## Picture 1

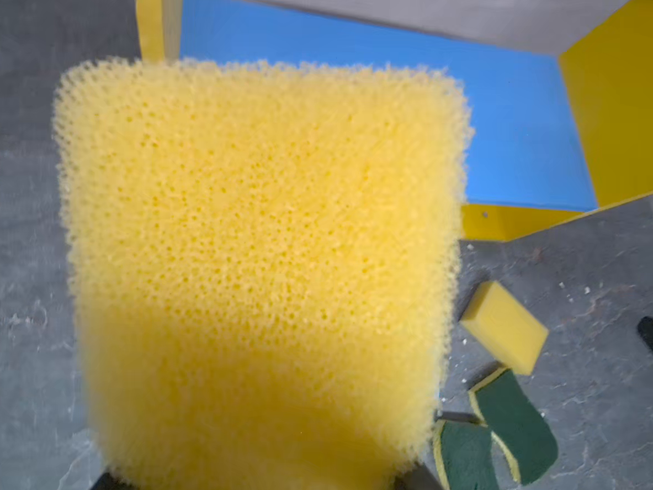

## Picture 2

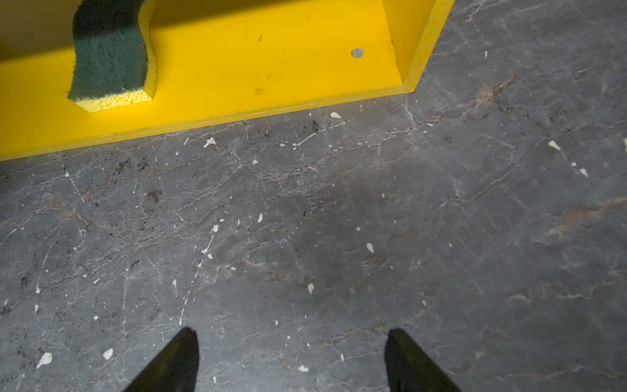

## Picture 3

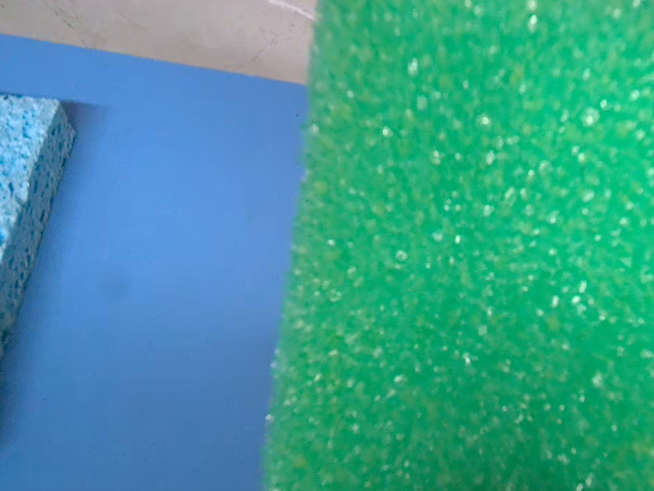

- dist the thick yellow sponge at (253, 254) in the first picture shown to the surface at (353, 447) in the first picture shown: 3.9 cm
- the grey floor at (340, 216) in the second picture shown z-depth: 20.8 cm
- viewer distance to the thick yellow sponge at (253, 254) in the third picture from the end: 6.2 cm
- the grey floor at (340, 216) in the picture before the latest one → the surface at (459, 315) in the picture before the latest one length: 9.7 cm
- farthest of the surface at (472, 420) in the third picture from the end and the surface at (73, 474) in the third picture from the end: The surface at (472, 420) in the third picture from the end
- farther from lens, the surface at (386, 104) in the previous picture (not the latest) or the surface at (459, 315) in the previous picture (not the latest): The surface at (386, 104) in the previous picture (not the latest)
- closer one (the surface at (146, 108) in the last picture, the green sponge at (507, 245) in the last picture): The green sponge at (507, 245) in the last picture
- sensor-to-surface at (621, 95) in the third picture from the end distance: 47.5 cm
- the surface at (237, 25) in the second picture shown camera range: 24.7 cm
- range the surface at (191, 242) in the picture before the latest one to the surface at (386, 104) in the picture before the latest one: 19.2 cm
